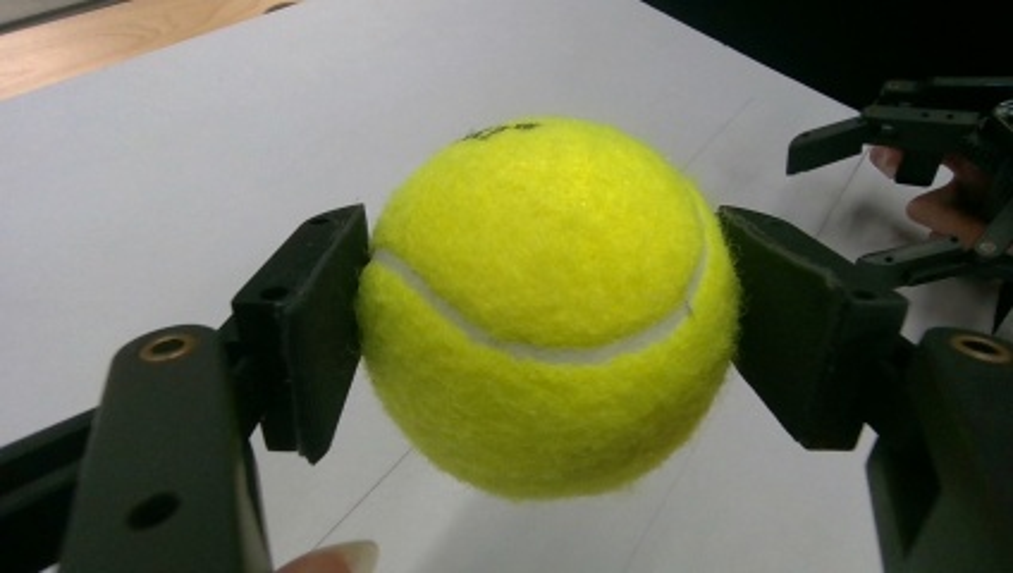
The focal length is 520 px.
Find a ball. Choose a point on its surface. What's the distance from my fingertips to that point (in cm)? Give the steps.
Where the fingertips would meet: pixel (529, 264), depth ~ 10.8 cm
Ball: pixel (548, 306), depth ~ 6.2 cm
Forward = object depth - fingertip depth = 6.2 - 10.8 = -4.6 cm
Right of the fingertips ~ 0.0 cm
Down from the fingertips ~ 0.7 cm
Distance = sqrt(forward**2 + right**2 + down**2) = sqrt((-4.6)**2 + 0.0**2 + 0.7**2) = 4.7 cm
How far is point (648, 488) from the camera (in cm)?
21.7
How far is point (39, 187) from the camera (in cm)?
25.4
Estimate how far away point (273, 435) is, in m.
0.077
